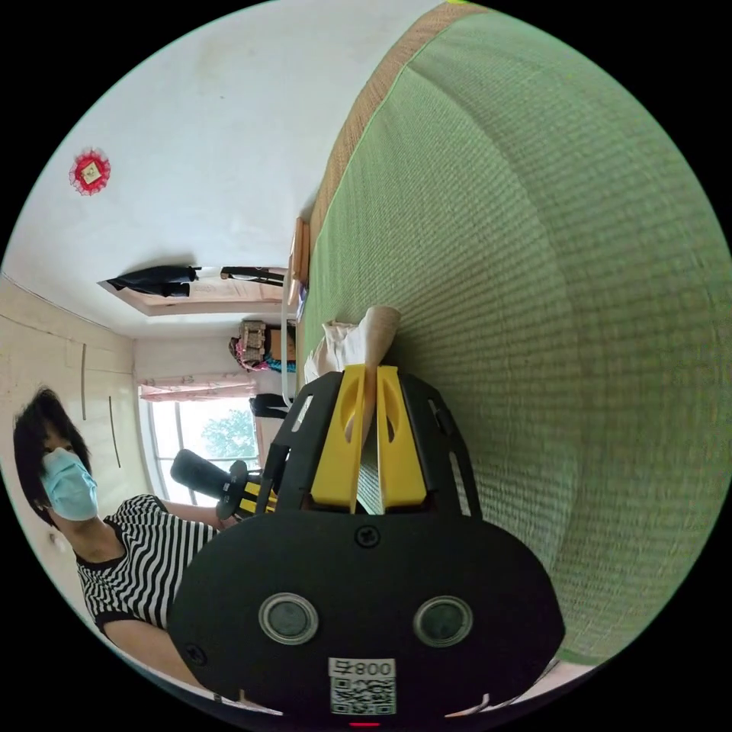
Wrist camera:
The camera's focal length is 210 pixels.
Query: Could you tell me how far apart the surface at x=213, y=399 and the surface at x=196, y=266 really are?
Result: 290.1 cm.
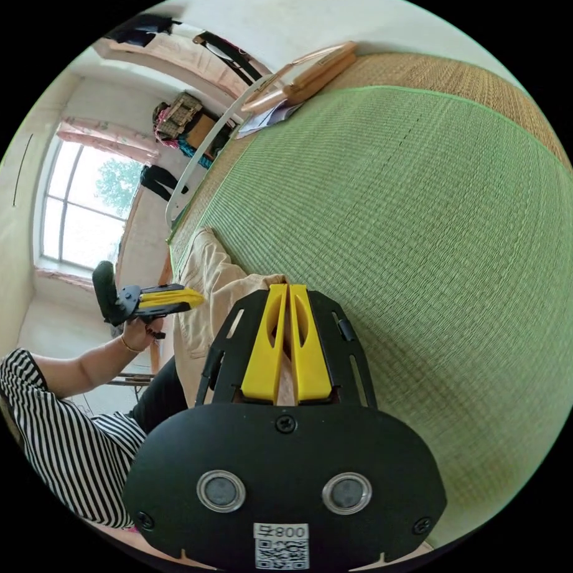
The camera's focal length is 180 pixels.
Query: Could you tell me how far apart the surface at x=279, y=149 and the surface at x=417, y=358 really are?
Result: 52.0 cm.
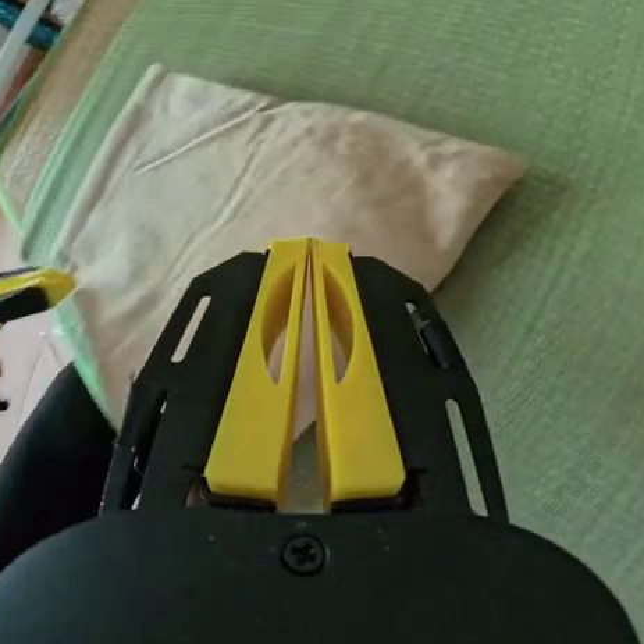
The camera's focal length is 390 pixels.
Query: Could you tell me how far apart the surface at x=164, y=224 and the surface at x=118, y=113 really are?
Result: 30.6 cm.
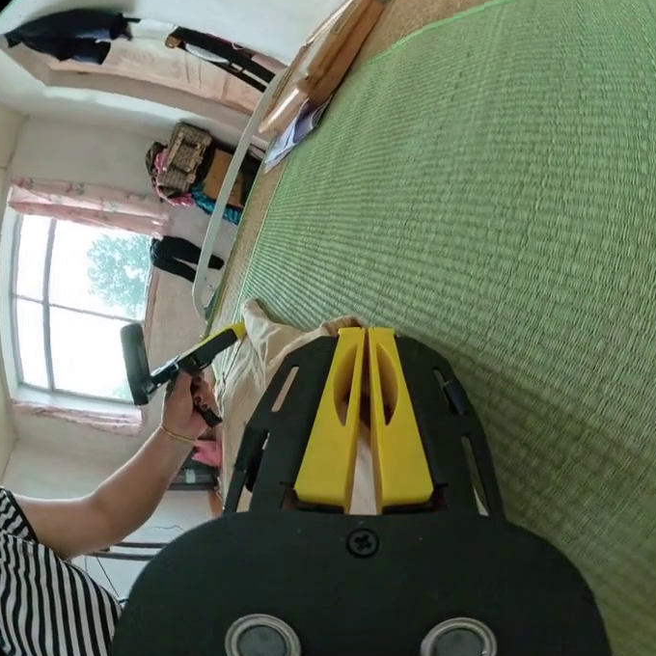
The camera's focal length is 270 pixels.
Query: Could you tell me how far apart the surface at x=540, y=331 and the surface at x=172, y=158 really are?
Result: 290.0 cm.
